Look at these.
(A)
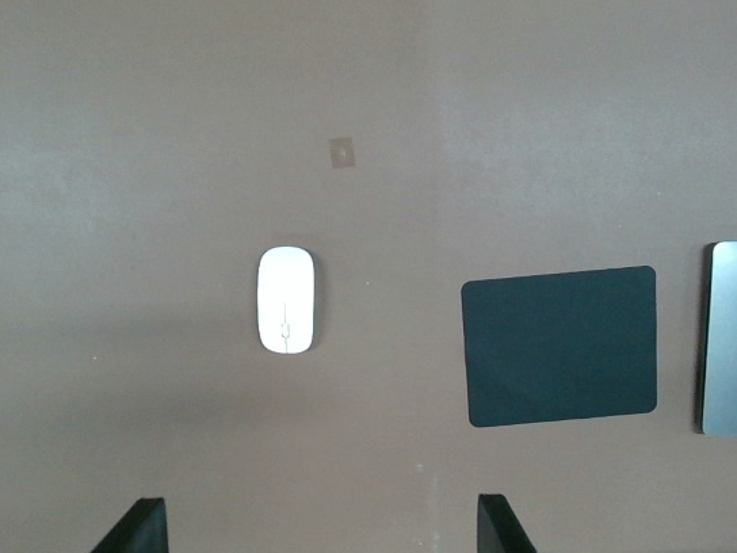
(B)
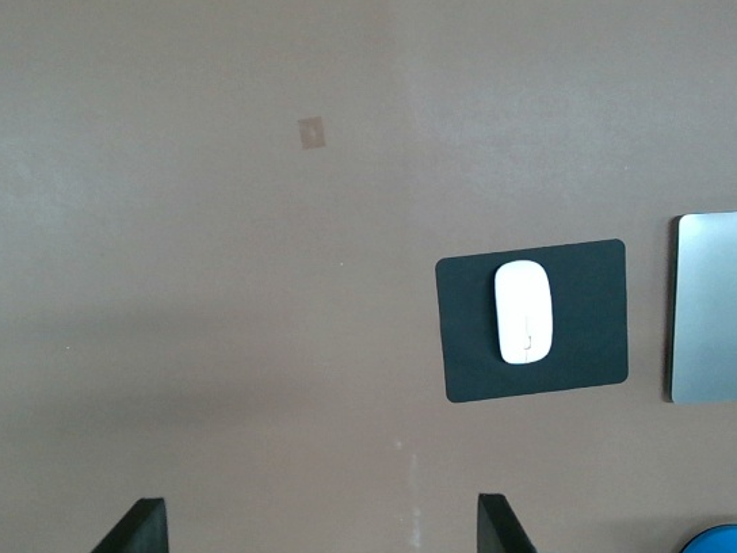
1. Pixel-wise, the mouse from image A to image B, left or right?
right
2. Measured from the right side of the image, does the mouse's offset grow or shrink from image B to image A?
grow
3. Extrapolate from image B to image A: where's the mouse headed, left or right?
left
